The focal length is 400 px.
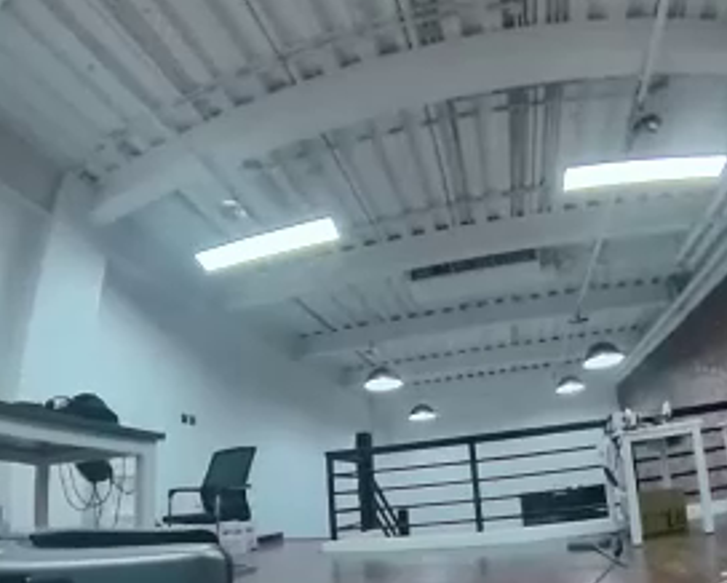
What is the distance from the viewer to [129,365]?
3.313 meters

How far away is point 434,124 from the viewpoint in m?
2.929

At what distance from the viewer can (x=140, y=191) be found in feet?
9.361

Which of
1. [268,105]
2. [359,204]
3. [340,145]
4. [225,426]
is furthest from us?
[225,426]

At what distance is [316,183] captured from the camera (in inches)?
134.68

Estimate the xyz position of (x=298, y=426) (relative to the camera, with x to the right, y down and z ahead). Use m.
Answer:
(-0.984, 1.906, 5.601)

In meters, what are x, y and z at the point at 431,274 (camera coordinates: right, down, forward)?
(0.715, -0.198, 4.307)

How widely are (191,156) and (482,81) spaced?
6.113 feet

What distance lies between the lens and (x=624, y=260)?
408.3 centimetres

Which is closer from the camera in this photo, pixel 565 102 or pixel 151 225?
pixel 565 102

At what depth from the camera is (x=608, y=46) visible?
1983 mm

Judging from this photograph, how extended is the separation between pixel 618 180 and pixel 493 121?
98.4cm

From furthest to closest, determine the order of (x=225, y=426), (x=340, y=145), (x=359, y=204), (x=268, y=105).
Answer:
(x=225, y=426), (x=359, y=204), (x=340, y=145), (x=268, y=105)

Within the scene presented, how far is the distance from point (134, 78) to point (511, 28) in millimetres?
2317

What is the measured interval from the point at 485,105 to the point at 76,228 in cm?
308.2

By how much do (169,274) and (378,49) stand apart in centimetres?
278.5

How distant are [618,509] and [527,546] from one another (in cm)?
86.9

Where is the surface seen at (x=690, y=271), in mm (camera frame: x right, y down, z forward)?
(4019, -473, 4166)

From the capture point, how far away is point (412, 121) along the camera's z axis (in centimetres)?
291.4

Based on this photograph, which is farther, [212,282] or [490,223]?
[212,282]

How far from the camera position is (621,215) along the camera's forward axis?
3463mm

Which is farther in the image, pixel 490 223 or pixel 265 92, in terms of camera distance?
pixel 490 223

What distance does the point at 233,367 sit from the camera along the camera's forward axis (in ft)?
15.305
